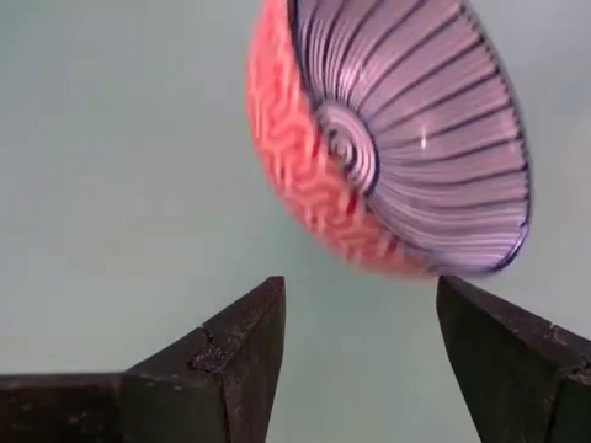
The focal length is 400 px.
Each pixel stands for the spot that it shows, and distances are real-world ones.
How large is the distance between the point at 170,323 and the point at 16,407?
184 mm

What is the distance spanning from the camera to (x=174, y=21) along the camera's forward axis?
10.03 inches

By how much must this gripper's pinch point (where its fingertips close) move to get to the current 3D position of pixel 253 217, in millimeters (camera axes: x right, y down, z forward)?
(-43, -23, 127)

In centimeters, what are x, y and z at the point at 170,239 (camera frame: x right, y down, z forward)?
(-6.8, 1.0, 22.3)

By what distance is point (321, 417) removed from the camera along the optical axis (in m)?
0.219

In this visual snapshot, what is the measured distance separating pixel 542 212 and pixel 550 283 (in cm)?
5.5

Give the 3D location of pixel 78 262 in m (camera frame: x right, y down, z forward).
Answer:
(-0.110, 0.021, 0.211)

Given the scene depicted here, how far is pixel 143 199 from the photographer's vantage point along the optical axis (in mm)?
224

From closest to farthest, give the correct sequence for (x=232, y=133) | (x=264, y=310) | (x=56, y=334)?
1. (x=264, y=310)
2. (x=56, y=334)
3. (x=232, y=133)

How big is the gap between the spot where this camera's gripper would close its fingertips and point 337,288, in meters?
0.133

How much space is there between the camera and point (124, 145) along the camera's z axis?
0.749 feet

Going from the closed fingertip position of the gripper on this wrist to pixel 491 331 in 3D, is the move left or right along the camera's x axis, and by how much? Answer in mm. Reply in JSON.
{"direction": "right", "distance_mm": 20}

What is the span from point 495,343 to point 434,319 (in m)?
0.189

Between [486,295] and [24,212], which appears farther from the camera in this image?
[24,212]

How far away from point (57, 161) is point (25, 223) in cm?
3.5

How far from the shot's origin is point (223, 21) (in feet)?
0.865

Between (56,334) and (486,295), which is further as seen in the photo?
(56,334)

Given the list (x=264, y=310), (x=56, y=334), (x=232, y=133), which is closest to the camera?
(x=264, y=310)

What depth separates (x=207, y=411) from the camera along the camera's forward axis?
0.055 m

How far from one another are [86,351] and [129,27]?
186 mm

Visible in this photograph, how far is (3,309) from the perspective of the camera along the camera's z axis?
0.199 m

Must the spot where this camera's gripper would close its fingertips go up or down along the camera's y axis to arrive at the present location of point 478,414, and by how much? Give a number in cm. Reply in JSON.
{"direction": "down", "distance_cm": 2.1}

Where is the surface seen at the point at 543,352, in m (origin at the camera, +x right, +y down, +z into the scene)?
(0.040, 0.021, 0.061)

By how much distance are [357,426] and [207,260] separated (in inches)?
5.00

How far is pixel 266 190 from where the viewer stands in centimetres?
24.1

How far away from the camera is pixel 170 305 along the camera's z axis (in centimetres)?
21.5

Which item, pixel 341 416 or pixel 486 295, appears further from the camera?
pixel 341 416
